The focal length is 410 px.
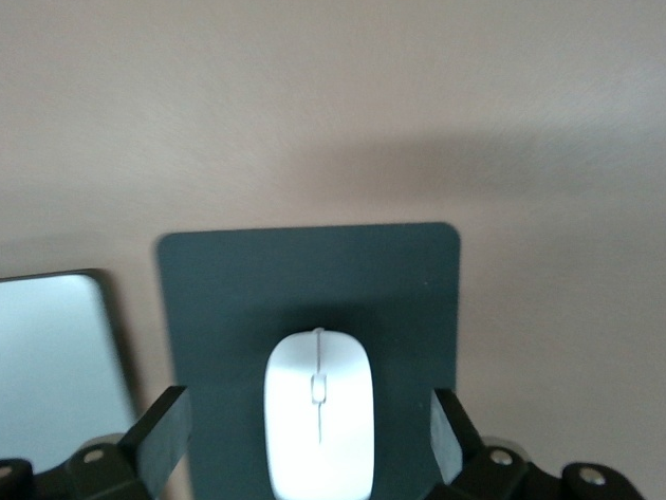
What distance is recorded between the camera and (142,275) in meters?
0.222

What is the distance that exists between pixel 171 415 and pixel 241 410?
0.371 feet

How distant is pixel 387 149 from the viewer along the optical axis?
20.7 cm

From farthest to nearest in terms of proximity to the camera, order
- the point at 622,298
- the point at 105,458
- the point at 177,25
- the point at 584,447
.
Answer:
the point at 584,447
the point at 622,298
the point at 177,25
the point at 105,458

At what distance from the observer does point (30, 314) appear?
0.218 m

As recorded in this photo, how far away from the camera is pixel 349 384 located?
0.213 meters

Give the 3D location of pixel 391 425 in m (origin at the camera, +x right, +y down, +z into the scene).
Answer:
(0.035, 0.104, 0.241)

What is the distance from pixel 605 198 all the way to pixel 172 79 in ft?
0.747

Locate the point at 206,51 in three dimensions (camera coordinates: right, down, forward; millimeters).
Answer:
(-61, -96, 198)

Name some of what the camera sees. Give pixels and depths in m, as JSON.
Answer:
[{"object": "mouse", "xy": [318, 411], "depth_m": 0.213}]

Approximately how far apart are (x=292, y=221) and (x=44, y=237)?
0.133 meters

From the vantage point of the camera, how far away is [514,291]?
22.2 centimetres

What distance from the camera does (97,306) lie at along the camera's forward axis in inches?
8.48

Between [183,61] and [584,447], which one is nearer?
[183,61]

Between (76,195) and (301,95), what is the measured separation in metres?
0.128

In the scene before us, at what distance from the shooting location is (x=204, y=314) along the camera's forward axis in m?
0.227

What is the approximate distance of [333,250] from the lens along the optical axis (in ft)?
0.716

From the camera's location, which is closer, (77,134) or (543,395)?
(77,134)
